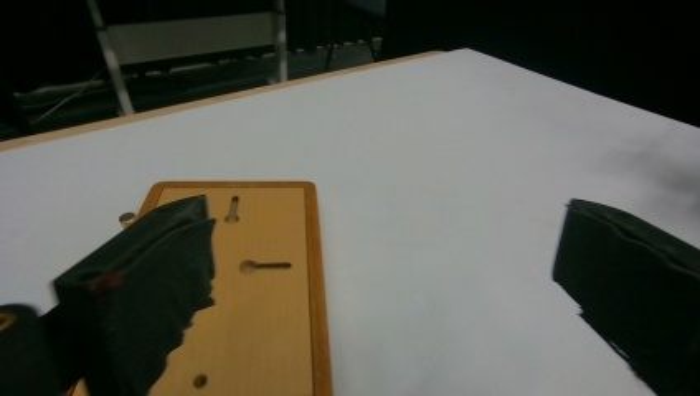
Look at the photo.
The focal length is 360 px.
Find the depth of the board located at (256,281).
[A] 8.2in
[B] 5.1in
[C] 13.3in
[A]
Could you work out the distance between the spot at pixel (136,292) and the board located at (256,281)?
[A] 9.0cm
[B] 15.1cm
[B]
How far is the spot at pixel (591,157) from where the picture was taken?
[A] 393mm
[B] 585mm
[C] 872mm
[A]
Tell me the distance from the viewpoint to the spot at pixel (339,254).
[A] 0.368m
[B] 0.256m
[B]
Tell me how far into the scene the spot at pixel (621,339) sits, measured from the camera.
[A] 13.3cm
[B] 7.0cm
[B]
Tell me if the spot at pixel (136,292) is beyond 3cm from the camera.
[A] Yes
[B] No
[A]
